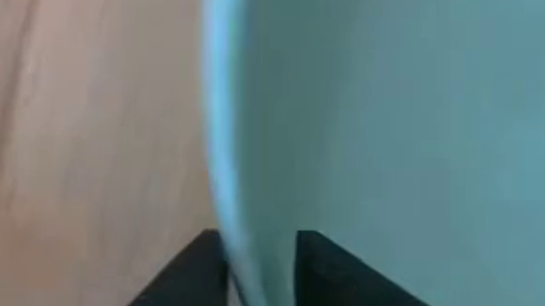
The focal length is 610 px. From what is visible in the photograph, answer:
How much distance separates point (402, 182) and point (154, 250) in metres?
0.05

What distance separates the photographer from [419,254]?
126mm

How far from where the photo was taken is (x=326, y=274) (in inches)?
3.46

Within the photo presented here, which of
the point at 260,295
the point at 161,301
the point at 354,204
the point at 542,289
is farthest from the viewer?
the point at 542,289

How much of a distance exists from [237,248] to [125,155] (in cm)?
2.9

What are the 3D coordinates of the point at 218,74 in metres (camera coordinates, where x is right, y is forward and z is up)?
(-0.009, 0.096, 0.012)

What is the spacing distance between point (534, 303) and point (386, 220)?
0.149 feet

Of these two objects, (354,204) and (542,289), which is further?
(542,289)

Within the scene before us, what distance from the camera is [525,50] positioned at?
0.467 feet

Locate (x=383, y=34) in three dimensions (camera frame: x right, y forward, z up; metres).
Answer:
(0.021, 0.123, 0.023)

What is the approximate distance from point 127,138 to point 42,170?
0.055ft

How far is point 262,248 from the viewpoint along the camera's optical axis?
0.10 metres

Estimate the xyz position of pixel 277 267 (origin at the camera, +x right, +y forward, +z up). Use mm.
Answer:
(0, 101, -19)

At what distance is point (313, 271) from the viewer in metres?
0.09

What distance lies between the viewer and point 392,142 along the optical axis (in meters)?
0.12

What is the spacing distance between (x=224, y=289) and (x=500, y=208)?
2.97 inches

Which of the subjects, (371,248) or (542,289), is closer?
(371,248)

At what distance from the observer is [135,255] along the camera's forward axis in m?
0.11

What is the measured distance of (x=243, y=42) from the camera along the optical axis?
3.88 inches

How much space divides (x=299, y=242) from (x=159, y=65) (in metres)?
0.04

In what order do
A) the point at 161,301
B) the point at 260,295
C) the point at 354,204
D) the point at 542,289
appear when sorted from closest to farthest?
the point at 161,301 < the point at 260,295 < the point at 354,204 < the point at 542,289

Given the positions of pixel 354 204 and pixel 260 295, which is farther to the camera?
pixel 354 204

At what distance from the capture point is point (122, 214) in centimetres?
10.8
